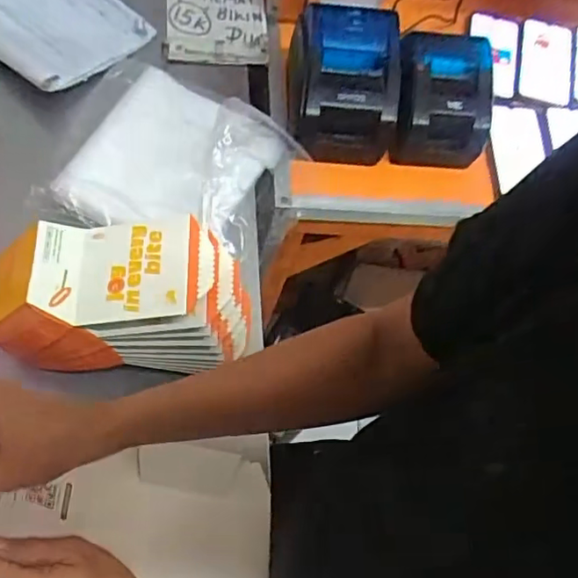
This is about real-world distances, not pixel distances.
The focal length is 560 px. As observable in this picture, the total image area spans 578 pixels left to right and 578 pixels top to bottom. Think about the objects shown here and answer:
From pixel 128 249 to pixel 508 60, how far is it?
712 millimetres

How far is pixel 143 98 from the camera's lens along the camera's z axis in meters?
0.766

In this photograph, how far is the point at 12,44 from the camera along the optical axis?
0.766 m

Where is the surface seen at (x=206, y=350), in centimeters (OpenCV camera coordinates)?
(-8.6, 6.4, 55.6)

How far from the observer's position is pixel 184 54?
86.8 cm

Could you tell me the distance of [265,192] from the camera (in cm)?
77.1

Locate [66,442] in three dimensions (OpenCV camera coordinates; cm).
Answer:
(-15.4, 10.5, 35.1)

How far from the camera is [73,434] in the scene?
1.161 feet

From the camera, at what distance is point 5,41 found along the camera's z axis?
2.506ft

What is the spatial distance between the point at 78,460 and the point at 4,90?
576 mm

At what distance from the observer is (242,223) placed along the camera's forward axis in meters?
0.683

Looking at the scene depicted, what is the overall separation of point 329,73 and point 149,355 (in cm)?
45.1

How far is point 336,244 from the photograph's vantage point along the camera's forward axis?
0.862 m

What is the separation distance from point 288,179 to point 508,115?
0.362m

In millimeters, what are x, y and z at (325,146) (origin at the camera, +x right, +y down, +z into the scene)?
(34, -174, 814)

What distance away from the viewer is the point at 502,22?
1025 millimetres

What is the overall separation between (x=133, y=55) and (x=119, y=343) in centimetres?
48.9
